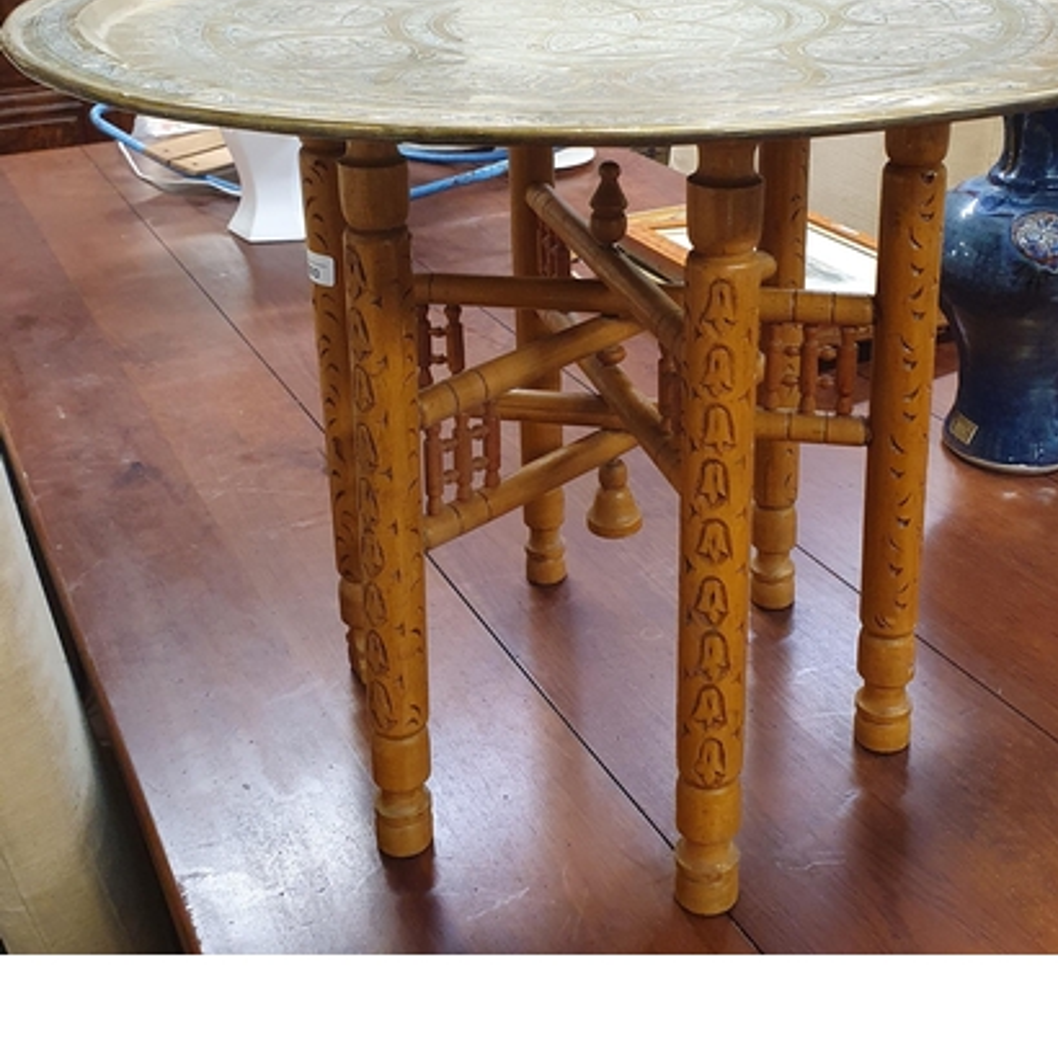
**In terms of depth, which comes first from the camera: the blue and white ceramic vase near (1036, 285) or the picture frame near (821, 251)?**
The blue and white ceramic vase.

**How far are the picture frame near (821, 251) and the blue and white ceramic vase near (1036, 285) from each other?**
~1.4 ft.

